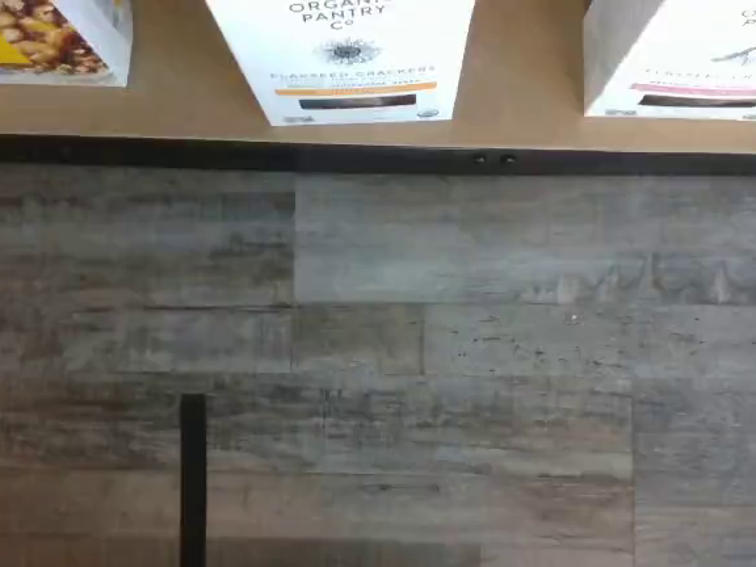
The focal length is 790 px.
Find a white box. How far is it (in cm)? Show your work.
Pixel: (323, 62)
Edge pixels: (239, 63), (461, 63)
Size in pixels = 461 - 239 = 222 px
True size ≈ 11.9 cm
Depth = focal length × true size / size in pixels = 790 × 11.9 / 222 = 42.3 cm
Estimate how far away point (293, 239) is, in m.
0.591
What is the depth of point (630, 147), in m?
0.521
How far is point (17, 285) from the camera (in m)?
0.594
